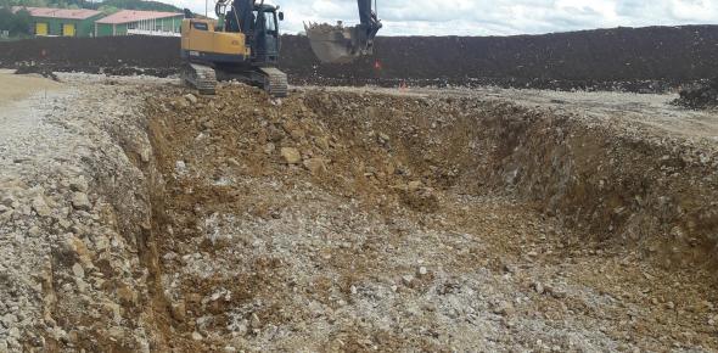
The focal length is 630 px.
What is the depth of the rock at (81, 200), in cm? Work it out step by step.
Edge pixels: (71, 200), (90, 200)
True size ≈ 19.4 cm
Size in the image = 90 − 71 = 19 px
Depth = focal length × true size ÷ size in the image = 630 × 19.4 ÷ 19 = 643.3 cm
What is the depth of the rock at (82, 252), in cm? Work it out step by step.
Edge pixels: (71, 233), (91, 267)
True size ≈ 35.4 cm
Size in the image = √((91 − 71)² + (267 − 233)²) = 39 px
Depth = focal length × true size ÷ size in the image = 630 × 35.4 ÷ 39 = 571.8 cm
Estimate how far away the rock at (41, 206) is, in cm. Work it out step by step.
Edge pixels: (36, 195), (49, 216)
True size ≈ 21.9 cm
Size in the image = √((49 − 36)² + (216 − 195)²) = 25 px
Depth = focal length × true size ÷ size in the image = 630 × 21.9 ÷ 25 = 551.9 cm
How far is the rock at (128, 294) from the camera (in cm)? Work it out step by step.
Edge pixels: (117, 294), (138, 294)
True size ≈ 19.4 cm
Size in the image = 138 − 117 = 21 px
Depth = focal length × true size ÷ size in the image = 630 × 19.4 ÷ 21 = 582.0 cm
